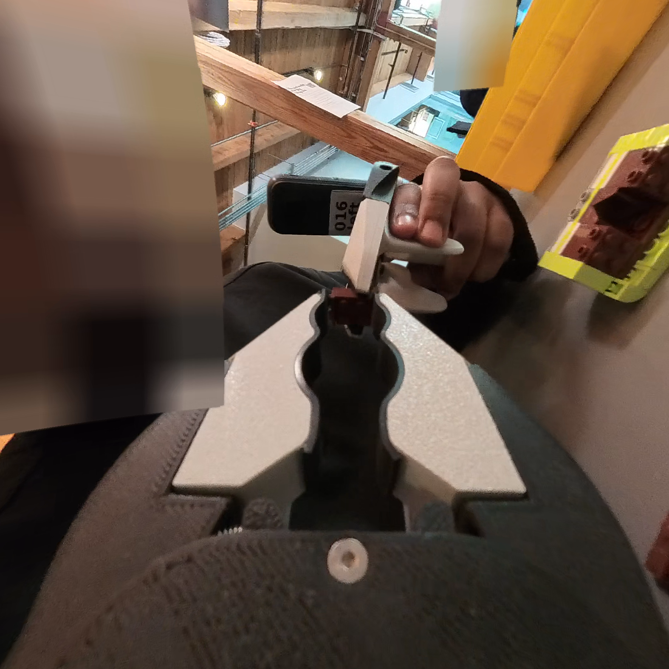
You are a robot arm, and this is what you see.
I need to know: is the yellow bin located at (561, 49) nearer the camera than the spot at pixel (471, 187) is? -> no
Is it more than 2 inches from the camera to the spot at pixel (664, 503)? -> yes
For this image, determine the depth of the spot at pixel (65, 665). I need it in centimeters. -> 4.4 centimeters
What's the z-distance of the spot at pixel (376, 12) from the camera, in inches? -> 181.0 inches
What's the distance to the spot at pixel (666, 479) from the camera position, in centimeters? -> 9.2 centimeters
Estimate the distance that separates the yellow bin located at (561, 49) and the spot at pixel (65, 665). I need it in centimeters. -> 46.9 centimeters
